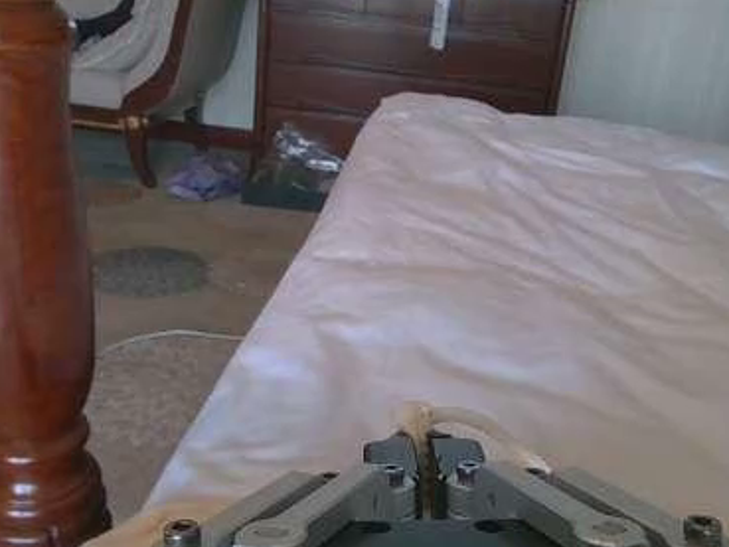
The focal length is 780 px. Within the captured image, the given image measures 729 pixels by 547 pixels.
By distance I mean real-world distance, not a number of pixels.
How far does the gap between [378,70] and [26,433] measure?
2.56 m

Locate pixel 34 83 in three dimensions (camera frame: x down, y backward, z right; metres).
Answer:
(-0.116, -0.477, -0.202)

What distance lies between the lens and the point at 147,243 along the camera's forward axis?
2.38 metres

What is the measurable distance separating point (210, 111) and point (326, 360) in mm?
3167

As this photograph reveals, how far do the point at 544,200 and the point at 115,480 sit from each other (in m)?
0.89

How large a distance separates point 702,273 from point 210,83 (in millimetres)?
2772

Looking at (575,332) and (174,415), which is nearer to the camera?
(575,332)

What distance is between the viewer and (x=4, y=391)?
1.768 ft

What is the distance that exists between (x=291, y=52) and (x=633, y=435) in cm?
268.0

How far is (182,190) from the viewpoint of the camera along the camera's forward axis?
9.126ft

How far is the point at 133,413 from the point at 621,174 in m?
1.03

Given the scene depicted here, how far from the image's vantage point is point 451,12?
2.85 metres

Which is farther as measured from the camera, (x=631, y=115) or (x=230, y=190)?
(x=631, y=115)

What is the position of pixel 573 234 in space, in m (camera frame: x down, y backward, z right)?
(-0.044, -0.862, 0.233)

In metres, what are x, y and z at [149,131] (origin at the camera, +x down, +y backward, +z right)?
(-0.531, -2.916, -0.802)

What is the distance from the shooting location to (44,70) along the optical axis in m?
0.48

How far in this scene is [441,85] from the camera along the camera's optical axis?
2948 mm

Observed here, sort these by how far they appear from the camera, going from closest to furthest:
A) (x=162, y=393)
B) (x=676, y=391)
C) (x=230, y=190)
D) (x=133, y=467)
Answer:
(x=676, y=391) < (x=133, y=467) < (x=162, y=393) < (x=230, y=190)

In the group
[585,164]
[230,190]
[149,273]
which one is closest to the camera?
[585,164]

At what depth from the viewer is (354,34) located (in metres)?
2.91

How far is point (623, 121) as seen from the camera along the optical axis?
3395 mm

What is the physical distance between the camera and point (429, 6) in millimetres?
2850
